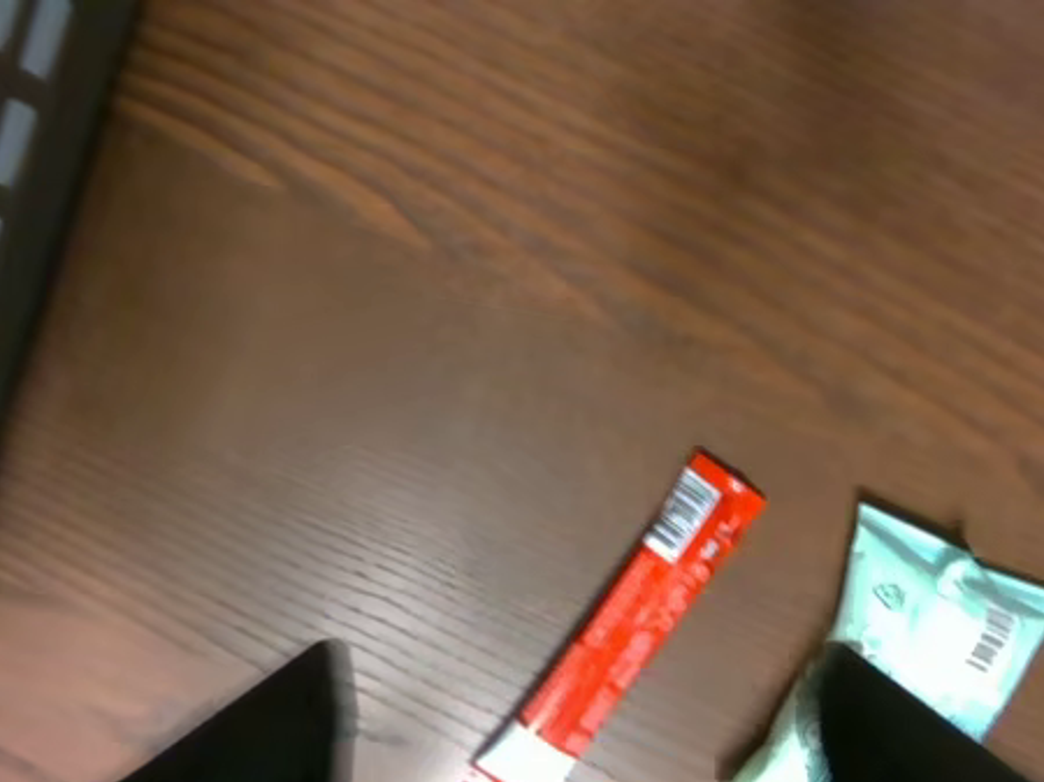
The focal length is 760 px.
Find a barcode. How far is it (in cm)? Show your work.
Location: (692, 500)
Edges: (660, 556), (704, 480)
Size in the image = sqrt((704 - 660)^2 + (556 - 480)^2) = 88 px
Actual size: about 3.3 cm
Depth = focal length * actual size / size in the image = 760 * 3.3 / 88 = 28.5 cm
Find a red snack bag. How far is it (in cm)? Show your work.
Location: (523, 766)
Edges: (589, 622), (646, 663)
Size in the image = sqrt((646 - 589)^2 + (663 - 622)^2) = 70 px
Actual size: about 2.7 cm
Depth = focal length * actual size / size in the image = 760 * 2.7 / 70 = 29.3 cm
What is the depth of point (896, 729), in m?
0.073
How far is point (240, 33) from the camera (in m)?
0.285
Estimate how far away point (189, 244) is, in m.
0.288
